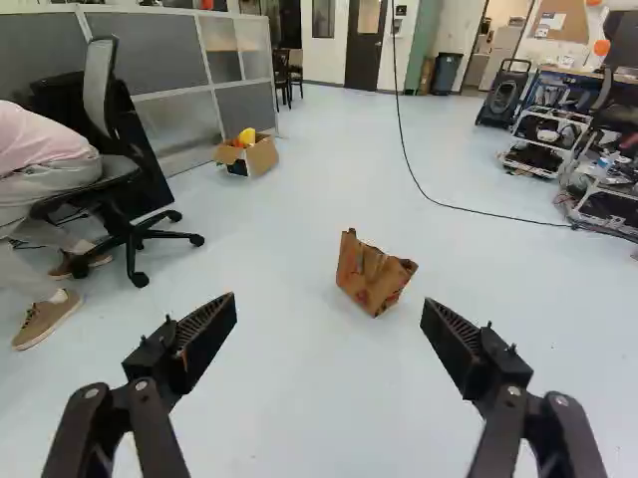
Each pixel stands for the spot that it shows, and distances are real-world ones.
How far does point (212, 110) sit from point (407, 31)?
18.820 feet

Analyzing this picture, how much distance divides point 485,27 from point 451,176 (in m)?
6.620

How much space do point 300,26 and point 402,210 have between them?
7.925 m

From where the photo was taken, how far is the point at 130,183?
3.215 ft

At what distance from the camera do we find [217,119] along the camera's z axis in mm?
2329

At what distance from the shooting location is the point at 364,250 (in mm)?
1051

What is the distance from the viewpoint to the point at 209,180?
2.158 metres

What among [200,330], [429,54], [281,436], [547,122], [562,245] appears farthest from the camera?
[429,54]

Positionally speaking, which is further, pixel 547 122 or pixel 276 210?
pixel 547 122

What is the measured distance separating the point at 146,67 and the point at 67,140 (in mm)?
1302

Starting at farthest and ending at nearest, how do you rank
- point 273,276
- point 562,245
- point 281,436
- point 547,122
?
point 547,122, point 562,245, point 273,276, point 281,436

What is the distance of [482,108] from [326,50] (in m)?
5.030

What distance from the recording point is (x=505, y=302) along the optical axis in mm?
1210

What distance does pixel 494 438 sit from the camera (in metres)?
0.086

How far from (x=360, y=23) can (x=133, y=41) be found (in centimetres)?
650.3

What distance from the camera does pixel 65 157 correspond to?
30.60 inches

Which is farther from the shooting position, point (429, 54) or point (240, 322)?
point (429, 54)

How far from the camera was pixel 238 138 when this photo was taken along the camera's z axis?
6.739 feet

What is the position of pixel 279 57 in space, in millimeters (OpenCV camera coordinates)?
(-785, -3136, 3860)

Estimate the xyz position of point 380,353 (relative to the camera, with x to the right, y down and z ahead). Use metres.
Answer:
(0.219, 0.434, 0.993)

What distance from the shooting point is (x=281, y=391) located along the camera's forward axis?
873 mm

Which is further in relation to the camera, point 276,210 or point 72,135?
point 276,210

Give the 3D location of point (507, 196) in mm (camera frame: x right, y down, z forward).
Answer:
(1602, -468, 2100)
